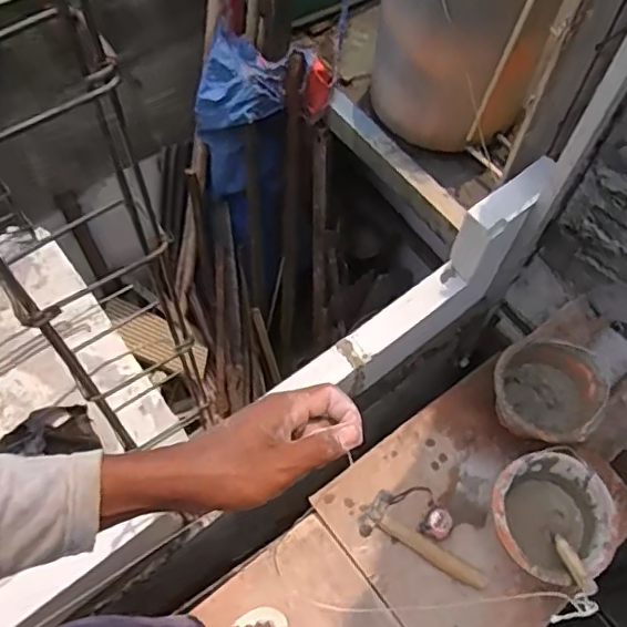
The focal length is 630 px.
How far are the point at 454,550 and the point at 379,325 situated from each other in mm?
521

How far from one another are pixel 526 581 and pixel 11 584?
3.358 feet

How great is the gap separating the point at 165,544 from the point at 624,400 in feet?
3.927

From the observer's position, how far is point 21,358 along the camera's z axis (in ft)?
5.192

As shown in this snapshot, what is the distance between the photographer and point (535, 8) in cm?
252.6

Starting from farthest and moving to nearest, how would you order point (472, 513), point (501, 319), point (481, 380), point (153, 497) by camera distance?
point (501, 319) > point (481, 380) > point (472, 513) > point (153, 497)

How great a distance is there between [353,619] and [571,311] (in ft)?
3.279

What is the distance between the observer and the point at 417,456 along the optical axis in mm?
1487

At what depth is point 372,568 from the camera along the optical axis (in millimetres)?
1364

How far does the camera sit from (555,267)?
1.771 meters

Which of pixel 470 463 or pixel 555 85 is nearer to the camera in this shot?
pixel 555 85

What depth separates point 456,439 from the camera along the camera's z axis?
1517 millimetres

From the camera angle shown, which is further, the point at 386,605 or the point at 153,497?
the point at 386,605

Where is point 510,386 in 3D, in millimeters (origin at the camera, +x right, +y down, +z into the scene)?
(471, 174, 1503)

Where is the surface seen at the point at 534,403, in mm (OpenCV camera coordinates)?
(529, 216, 1503)

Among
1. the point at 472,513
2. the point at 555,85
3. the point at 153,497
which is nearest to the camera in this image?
the point at 153,497

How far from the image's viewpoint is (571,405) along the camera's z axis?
58.34 inches

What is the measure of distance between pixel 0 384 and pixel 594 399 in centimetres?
143.1

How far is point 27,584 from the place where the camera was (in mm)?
1107

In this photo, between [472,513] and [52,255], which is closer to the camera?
[472,513]

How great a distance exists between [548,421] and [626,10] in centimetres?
88.1

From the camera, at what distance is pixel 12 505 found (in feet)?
1.300

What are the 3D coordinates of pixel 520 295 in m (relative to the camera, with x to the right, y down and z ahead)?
(0.638, -0.056, 1.938)
